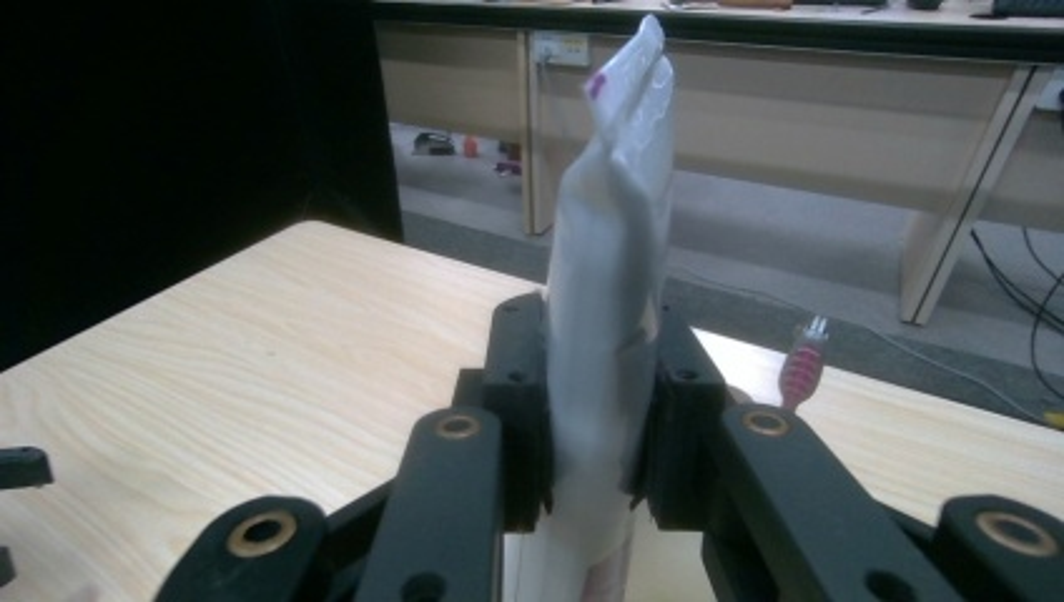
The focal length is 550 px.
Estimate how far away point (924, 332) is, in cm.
145.8
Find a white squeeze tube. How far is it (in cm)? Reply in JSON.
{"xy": [611, 221], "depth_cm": 6.7}
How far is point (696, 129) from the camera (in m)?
1.493
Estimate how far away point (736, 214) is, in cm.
204.3
